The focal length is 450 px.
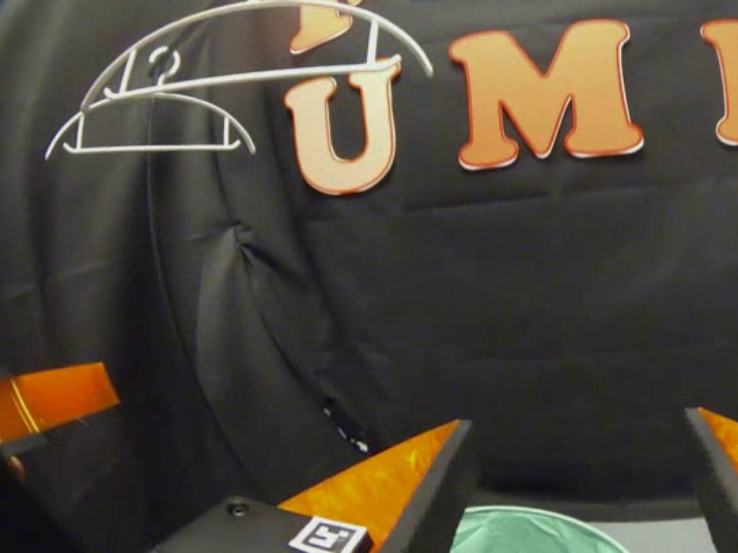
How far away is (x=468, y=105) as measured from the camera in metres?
0.843

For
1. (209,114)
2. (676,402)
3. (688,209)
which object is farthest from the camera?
(209,114)

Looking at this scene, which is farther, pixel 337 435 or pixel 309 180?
pixel 337 435

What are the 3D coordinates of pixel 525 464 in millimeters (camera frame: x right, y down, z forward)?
(378, 608, 1060)

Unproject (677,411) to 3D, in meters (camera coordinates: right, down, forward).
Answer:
(0.693, 0.400, 0.798)

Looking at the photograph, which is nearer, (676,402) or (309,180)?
(676,402)

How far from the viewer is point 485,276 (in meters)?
0.926

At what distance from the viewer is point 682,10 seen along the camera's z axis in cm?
57.3

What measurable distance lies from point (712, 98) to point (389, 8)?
0.819m

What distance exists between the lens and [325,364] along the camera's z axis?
125.9 centimetres

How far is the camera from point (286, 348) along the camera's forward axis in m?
1.272

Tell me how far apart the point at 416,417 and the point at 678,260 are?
0.827m

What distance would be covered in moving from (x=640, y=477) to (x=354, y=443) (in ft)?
2.859

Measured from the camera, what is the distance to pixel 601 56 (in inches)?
27.08

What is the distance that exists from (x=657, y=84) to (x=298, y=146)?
2.892ft

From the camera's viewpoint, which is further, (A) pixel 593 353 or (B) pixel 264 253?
(B) pixel 264 253

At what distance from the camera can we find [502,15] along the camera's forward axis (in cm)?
77.8

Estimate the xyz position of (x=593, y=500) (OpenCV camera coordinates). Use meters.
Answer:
(0.570, 0.792, 1.015)

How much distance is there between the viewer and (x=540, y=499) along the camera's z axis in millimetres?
1100

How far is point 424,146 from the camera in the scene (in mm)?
912

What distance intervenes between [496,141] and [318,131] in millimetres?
466

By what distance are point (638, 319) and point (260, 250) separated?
40.19 inches

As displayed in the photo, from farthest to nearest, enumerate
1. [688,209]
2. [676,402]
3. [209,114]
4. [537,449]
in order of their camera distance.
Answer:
[209,114] > [537,449] > [676,402] > [688,209]
